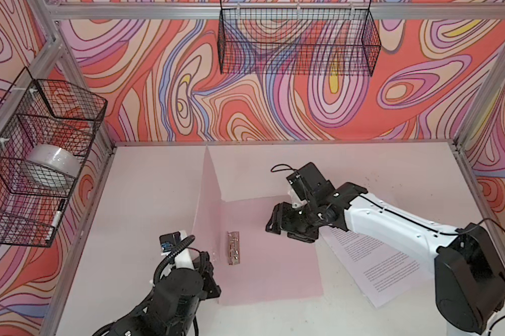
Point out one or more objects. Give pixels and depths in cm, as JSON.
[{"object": "white tape roll", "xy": [48, 164], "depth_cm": 72.1}]
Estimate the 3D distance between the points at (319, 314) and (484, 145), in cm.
76.6
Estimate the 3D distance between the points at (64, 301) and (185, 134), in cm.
60.6
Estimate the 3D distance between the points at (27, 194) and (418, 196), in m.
1.003
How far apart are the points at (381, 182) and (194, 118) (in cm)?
63.2
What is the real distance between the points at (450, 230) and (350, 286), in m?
0.436
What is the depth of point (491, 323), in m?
0.540
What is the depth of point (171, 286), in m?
0.556
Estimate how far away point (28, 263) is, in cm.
86.1
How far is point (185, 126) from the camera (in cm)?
122.2
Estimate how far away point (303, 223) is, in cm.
77.1
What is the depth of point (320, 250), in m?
0.983
